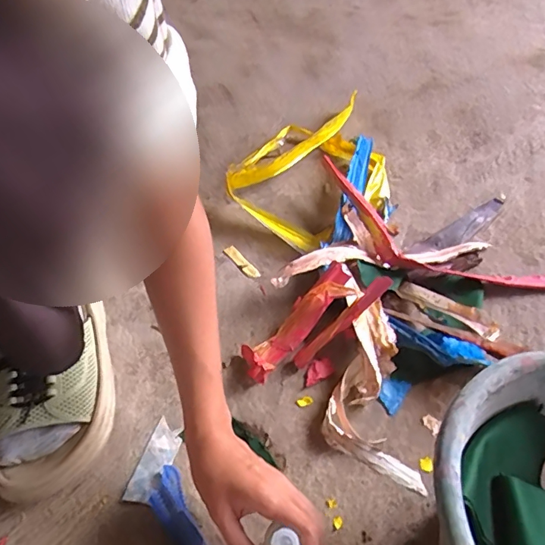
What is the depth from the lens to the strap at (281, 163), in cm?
72.8
